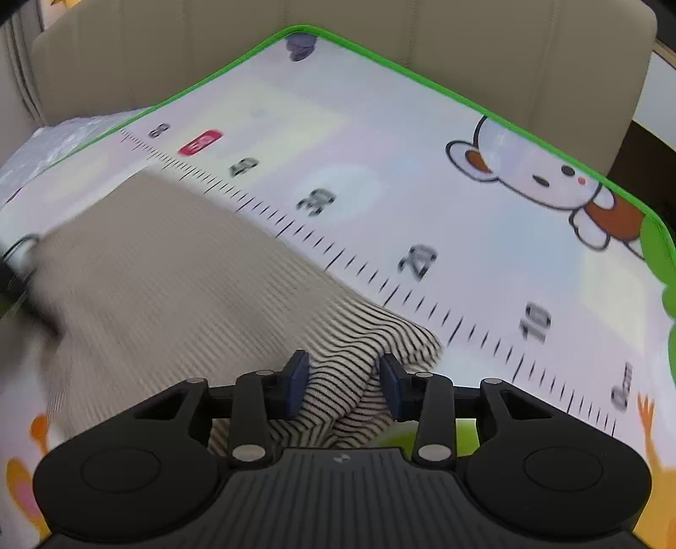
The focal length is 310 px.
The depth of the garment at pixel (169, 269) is 6.0 inches.
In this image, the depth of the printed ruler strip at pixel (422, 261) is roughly 8.0 inches.
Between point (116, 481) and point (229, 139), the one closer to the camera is point (116, 481).
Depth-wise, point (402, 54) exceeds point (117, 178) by 2.3 inches.
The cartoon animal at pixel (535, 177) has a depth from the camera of 10.5 inches.
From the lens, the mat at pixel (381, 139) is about 11.4 inches away.
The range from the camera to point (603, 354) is 6.2 inches.
